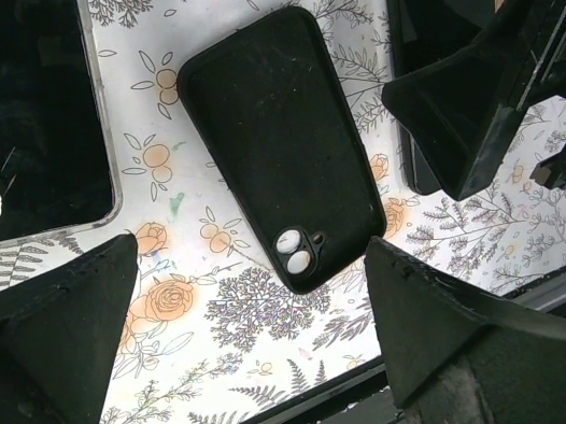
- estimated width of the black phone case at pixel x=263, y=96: 0.077 m
